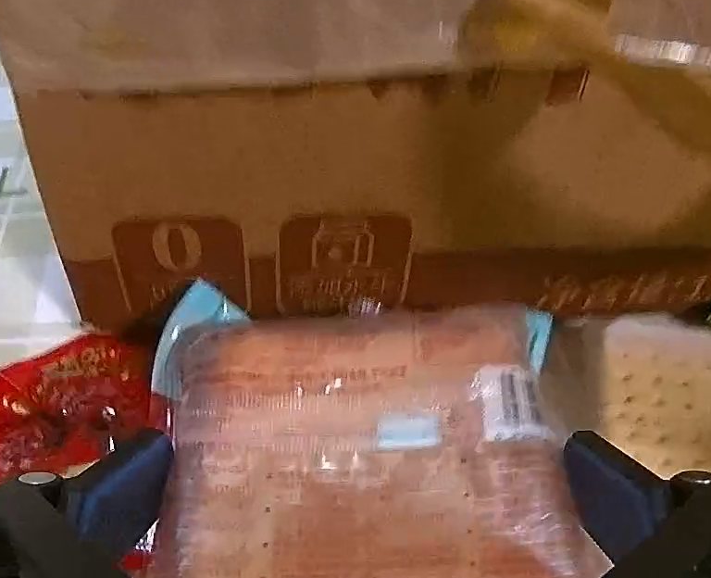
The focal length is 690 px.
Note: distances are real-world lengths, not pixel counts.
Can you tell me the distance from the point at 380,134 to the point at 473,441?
71 mm

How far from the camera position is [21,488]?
0.297ft

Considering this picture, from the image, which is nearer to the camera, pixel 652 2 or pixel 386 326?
pixel 652 2

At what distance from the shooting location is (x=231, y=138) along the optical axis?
0.153 metres

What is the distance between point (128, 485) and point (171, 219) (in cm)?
7.6

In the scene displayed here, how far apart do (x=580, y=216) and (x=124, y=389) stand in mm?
134

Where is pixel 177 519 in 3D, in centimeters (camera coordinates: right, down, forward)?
(-3.7, 4.7, 13.4)

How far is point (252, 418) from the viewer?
0.488 feet

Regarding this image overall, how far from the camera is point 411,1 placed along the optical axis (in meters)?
0.129

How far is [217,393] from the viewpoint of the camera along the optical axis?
0.504 feet

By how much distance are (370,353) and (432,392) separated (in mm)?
17

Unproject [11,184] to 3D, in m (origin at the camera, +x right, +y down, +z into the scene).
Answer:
(-0.138, -0.041, 0.252)

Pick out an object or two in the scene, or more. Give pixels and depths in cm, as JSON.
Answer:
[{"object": "orange cracker pack", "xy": [369, 467], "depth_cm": 14.0}, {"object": "box", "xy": [471, 22], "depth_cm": 13.3}]

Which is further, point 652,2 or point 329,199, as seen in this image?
point 329,199

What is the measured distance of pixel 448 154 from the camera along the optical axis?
6.37 inches

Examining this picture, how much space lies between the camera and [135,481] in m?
0.117

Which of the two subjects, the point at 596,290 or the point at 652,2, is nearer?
the point at 652,2

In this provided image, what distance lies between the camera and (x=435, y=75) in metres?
0.144
